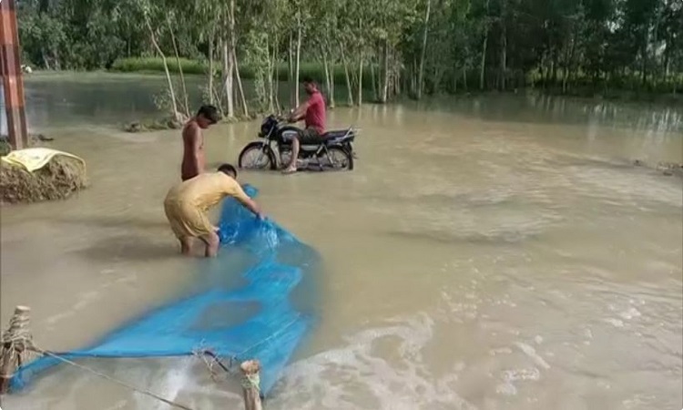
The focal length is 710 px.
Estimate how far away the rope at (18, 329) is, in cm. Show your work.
Edges: (14, 314), (14, 346)
Actual size ≈ 12.5 cm
Apparent size = 346 − 314 = 32 px
Distance from the camera = focal length × actual size ÷ apparent size = 710 × 12.5 ÷ 32 = 277.3 cm
